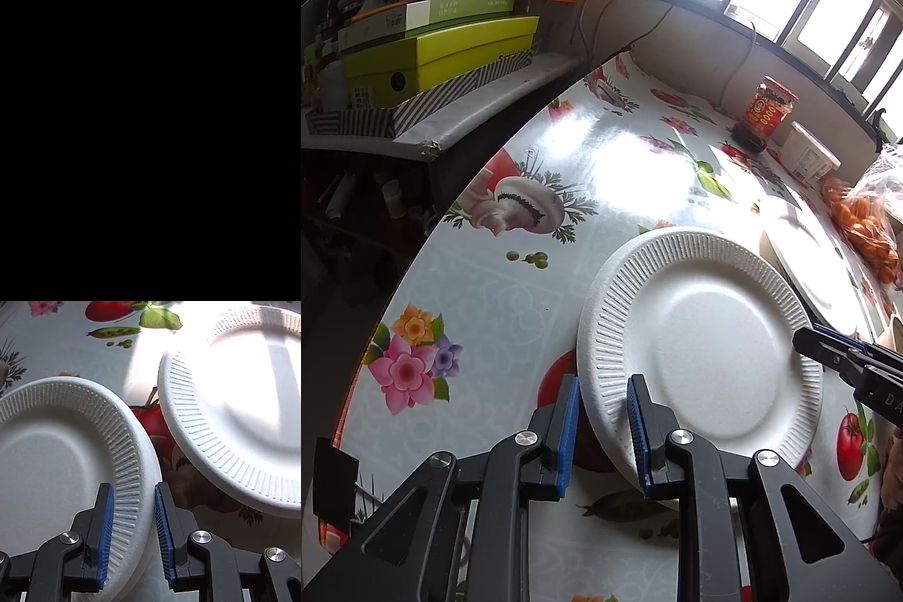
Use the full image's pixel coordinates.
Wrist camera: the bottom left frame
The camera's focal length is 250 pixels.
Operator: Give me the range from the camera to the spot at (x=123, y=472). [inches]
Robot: 5.3 in.
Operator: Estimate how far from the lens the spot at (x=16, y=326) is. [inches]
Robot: I'd estimate 9.7 in.
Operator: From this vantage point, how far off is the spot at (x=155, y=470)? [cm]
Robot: The depth is 12.8 cm.
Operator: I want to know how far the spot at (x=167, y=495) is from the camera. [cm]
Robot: Estimated at 11.2 cm.
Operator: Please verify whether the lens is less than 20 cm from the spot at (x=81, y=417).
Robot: Yes
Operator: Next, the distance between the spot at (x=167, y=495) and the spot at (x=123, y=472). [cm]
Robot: Around 3.3 cm, point to point.
